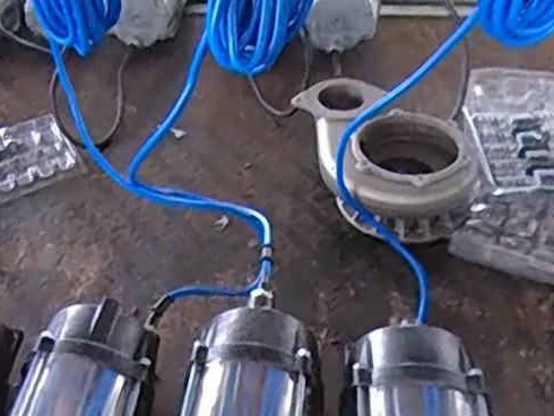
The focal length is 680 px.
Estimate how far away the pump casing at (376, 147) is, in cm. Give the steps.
Endpoints: (290, 103), (479, 190)
Actual size: about 27.0 cm
Size in pixels = sqrt((479 - 290)^2 + (190 - 103)^2) = 208 px
Distance = focal length * actual size / size in pixels = 680 * 27.0 / 208 = 88.3 cm
